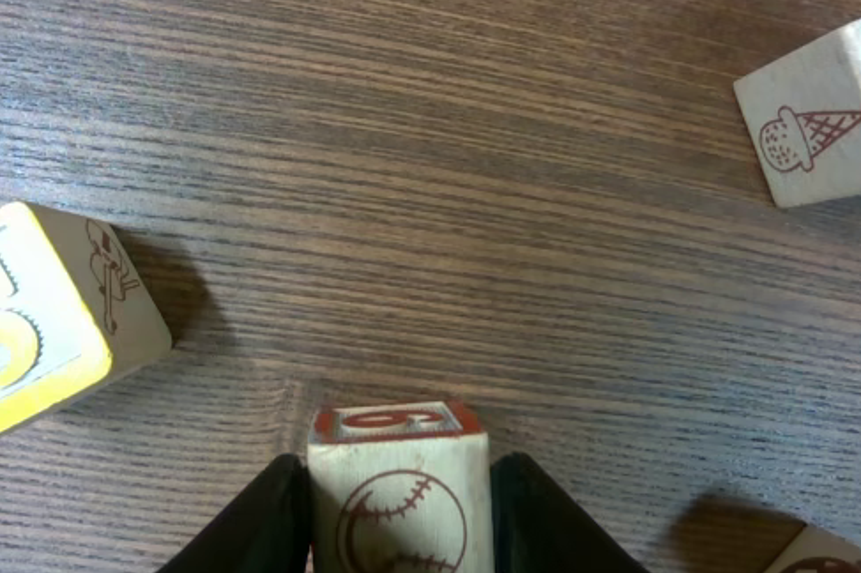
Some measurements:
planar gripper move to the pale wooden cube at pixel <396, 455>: 1 millimeter left; 7 millimeters up
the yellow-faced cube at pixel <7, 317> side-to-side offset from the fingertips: 59 millimeters left
